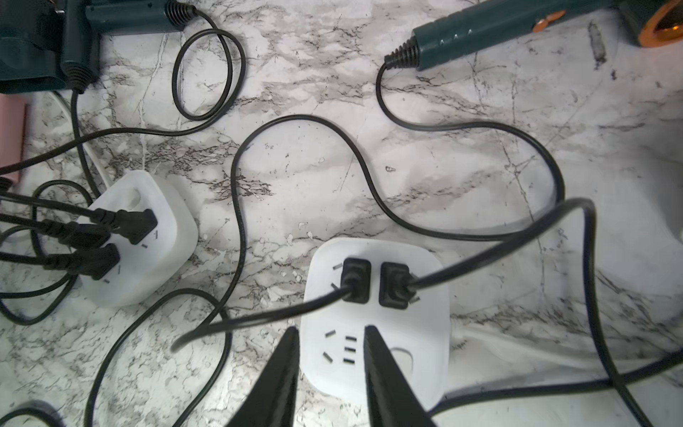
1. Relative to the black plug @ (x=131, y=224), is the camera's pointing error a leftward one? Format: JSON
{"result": "no"}
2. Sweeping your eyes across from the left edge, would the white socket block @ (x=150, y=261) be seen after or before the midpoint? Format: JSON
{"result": "before"}
